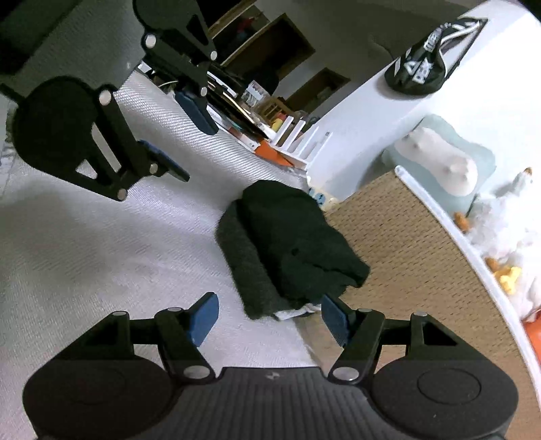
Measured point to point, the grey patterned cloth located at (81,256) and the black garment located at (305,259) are 32.8 cm apart.
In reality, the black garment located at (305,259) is 19.8 cm wide.
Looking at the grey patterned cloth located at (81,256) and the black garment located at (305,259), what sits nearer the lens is the grey patterned cloth.
